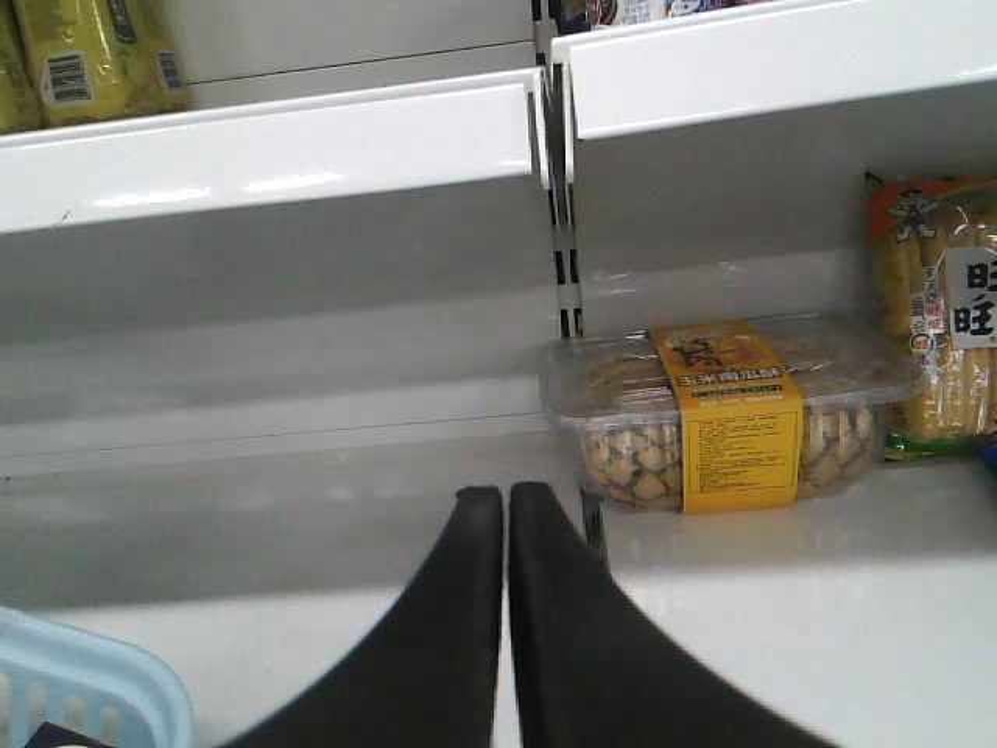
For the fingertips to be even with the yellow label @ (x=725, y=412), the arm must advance 0.318 m.
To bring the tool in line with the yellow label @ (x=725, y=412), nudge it right.
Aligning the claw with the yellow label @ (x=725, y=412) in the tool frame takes 0.139 m right and 0.134 m down.
